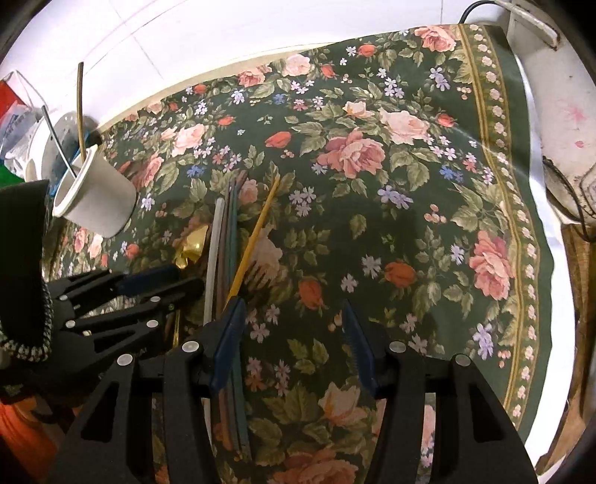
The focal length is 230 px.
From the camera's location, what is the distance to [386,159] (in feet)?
0.597

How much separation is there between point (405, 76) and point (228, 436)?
1.271 feet

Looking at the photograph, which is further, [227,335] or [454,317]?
[454,317]

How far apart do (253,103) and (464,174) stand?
0.841 feet

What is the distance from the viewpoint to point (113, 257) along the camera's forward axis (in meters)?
0.220

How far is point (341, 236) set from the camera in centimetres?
16.1

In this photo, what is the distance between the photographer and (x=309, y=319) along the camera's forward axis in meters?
0.147

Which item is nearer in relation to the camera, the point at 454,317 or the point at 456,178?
the point at 454,317

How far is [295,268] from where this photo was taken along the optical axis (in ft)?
0.529

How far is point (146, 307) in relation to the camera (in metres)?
0.121

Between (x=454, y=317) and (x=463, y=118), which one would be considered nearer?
(x=454, y=317)

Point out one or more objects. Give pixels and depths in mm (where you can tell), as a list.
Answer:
- floral cloth [372,156]: 185 mm
- white cooker [559,111]

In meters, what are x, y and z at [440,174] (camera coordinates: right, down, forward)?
(0.133, -0.064, 0.166)

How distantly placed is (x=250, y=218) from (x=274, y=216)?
2.3cm

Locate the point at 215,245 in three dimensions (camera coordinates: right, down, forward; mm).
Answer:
(-63, -1, 184)

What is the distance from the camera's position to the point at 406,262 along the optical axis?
0.145 m

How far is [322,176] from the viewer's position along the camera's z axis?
7.36 inches

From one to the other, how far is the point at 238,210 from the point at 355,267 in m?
0.112
